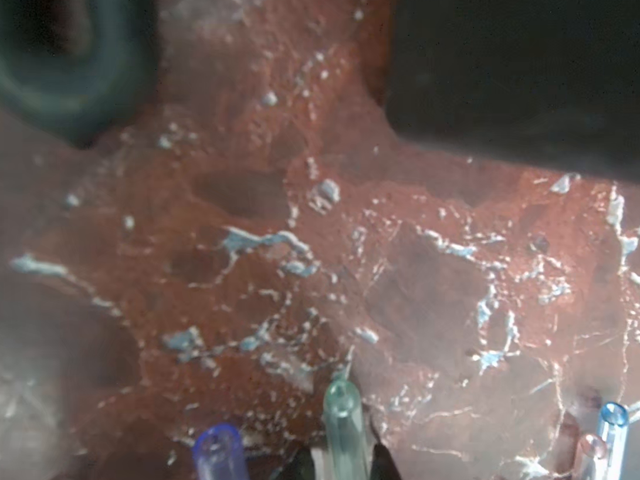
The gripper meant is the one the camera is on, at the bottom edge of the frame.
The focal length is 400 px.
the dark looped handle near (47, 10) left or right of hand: left
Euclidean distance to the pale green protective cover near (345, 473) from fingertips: 0.2 in
